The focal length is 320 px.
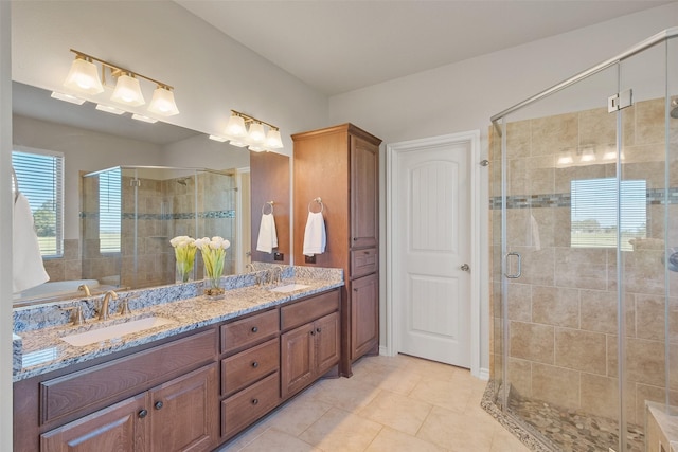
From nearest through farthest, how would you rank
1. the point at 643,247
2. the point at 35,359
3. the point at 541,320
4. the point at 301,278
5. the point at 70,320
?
the point at 35,359 → the point at 70,320 → the point at 643,247 → the point at 541,320 → the point at 301,278

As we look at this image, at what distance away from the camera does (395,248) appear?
3.15 meters

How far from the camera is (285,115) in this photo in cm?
294

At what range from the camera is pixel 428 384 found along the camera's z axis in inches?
102

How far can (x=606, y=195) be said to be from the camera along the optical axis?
6.94 feet

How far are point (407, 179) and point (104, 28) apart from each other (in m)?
2.46

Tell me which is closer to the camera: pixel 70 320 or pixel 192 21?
pixel 70 320

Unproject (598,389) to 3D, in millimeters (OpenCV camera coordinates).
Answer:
(1733, 1091, 2158)

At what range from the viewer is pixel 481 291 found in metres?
2.71

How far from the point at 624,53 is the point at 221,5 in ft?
7.63

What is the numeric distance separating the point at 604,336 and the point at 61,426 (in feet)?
9.67

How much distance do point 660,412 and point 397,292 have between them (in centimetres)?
189

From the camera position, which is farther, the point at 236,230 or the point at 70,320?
the point at 236,230

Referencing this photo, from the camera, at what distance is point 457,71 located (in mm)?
2842

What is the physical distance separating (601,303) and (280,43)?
118 inches

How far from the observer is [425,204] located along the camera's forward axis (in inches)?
120

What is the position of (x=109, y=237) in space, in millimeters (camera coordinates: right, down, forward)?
(-1263, 64, 1776)

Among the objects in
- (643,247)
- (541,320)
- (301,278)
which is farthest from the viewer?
(301,278)

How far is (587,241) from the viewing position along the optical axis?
2.23 meters

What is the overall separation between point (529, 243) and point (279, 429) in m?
2.18

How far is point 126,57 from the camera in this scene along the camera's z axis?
180 centimetres

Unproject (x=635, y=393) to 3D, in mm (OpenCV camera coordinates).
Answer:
(1792, 1013, 1952)

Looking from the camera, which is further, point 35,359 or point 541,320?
point 541,320
